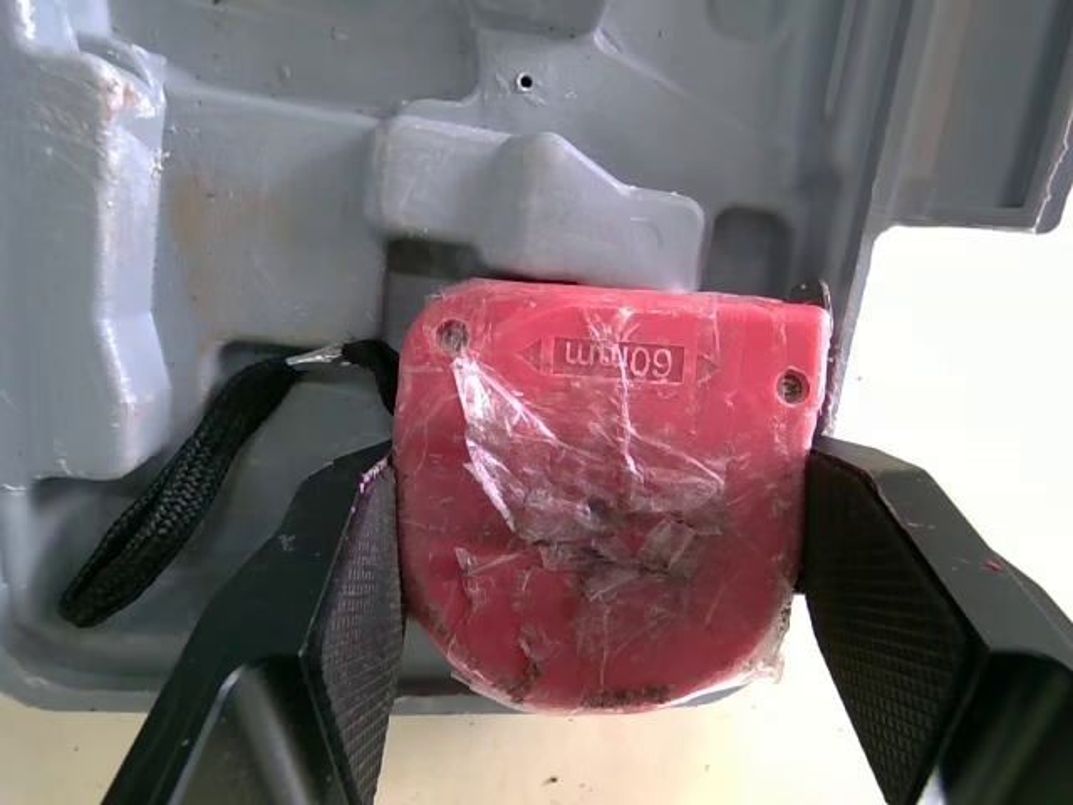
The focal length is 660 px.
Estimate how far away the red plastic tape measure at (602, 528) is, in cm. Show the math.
Physical size: about 5.4 cm
Endpoints: (593, 708), (616, 291)
Size in pixels = sqrt((616 - 593)^2 + (708 - 291)^2) = 418 px
Depth = focal length * physical size / size in pixels = 660 * 5.4 / 418 = 8.5 cm
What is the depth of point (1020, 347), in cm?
12.8
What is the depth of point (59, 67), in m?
0.08
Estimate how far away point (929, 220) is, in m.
0.09
